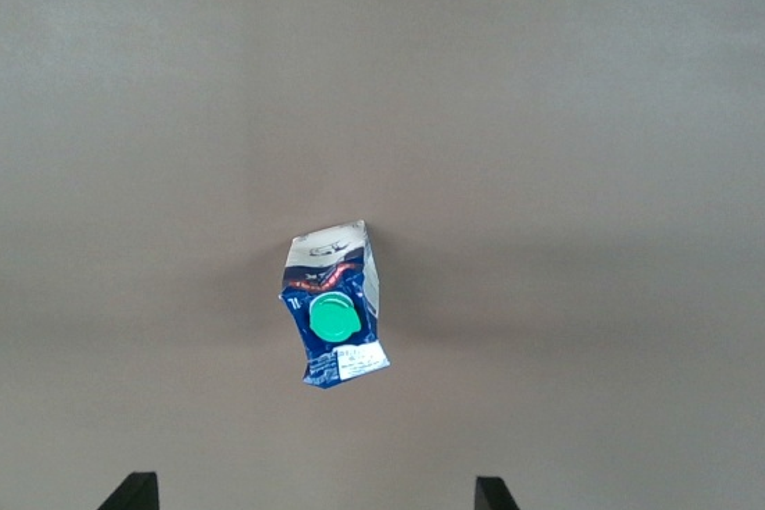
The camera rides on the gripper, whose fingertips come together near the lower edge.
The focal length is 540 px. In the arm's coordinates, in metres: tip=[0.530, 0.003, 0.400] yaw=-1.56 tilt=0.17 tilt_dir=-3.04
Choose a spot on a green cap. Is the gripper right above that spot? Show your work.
Green cap: pixel (333, 320)
Where the gripper would land: (333, 292)
Offset right in the image: about 0.001 m
Offset up in the image: about -0.016 m
Image right, in the arm's axes = (cos(yaw), sin(yaw)) = (cos(-1.56), sin(-1.56)) = (0.011, -1.000)
Image up, in the arm's axes = (-sin(yaw), cos(yaw)) = (1.000, 0.011)
Move = offset right * image right + offset up * image up = 0.001 * (0.011, -1.000) + (-0.016) * (1.000, 0.011) = (-0.016, -0.001) m
New position = tip + move = (0.530, 0.003) + (-0.016, -0.001) = (0.514, 0.002) m
Distance to move = sqrt((-0.016)^2 + (-0.001)^2) = 0.016 m
Lined up (within 0.02 m)? 0.016 < 0.02, so yes
